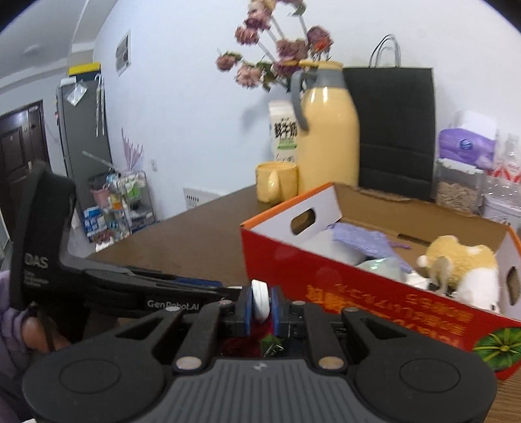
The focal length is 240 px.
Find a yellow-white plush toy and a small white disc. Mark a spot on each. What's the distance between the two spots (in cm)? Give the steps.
Yellow-white plush toy: pixel (462, 260), depth ≈ 20.5 cm
Small white disc: pixel (260, 299), depth ≈ 12.5 cm
Offset across the image ≈ 22.9 cm
Depth offset = 20.5 − 12.5 = 8.0 cm
Straight-line distance = √(offset across the image² + depth offset²) = √(22.9² + 8.0²) = 24.3 cm
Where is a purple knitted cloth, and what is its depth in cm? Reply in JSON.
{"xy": [365, 242], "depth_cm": 25.4}
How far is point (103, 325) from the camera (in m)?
0.12
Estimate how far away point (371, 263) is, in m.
0.20
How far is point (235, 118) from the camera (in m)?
0.91
